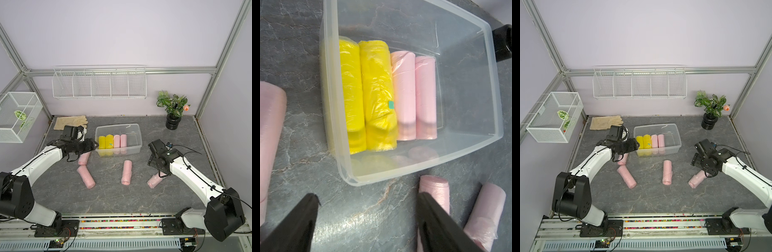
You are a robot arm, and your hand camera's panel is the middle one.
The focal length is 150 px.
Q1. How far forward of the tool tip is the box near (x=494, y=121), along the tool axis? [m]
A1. around 0.181 m

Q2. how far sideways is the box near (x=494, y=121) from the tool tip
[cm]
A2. 23.8 cm to the right

